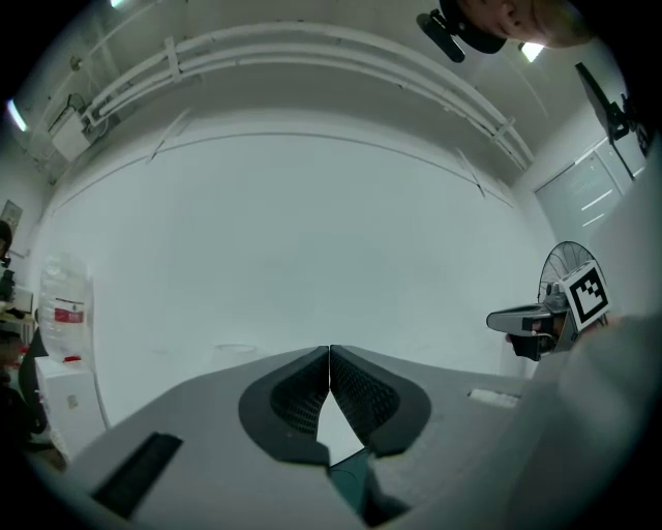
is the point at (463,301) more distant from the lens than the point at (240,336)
yes
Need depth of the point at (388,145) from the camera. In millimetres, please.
881 millimetres
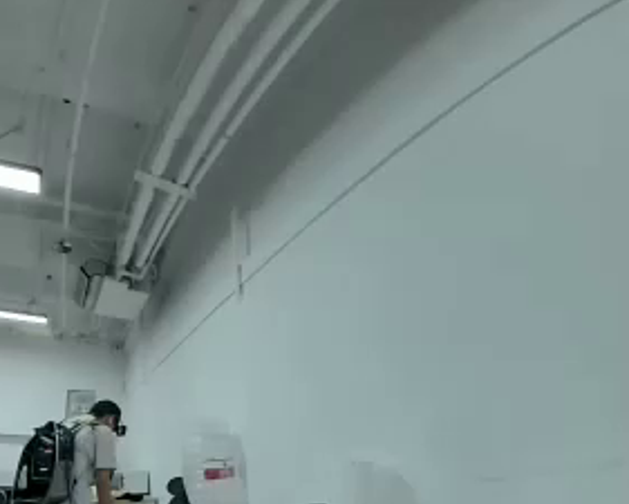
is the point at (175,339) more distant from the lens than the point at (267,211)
yes
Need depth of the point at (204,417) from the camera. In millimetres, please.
2105 millimetres
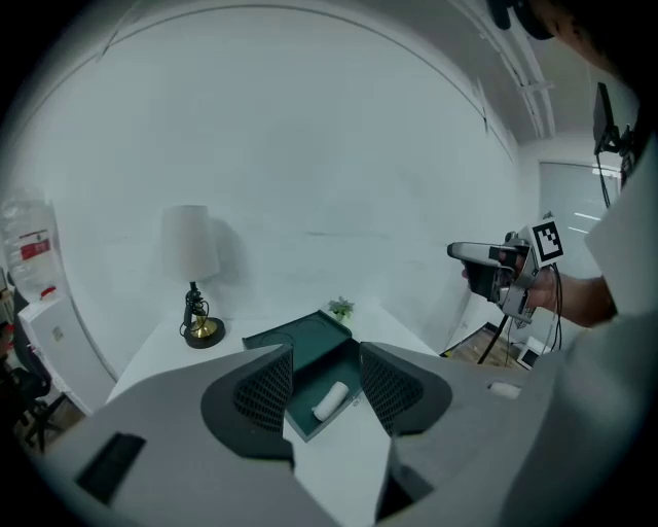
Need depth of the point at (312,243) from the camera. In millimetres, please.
512 millimetres
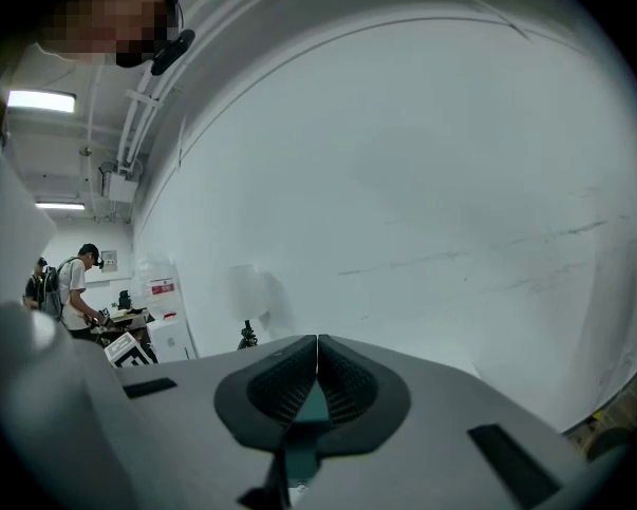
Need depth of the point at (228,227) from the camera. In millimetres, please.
672 millimetres
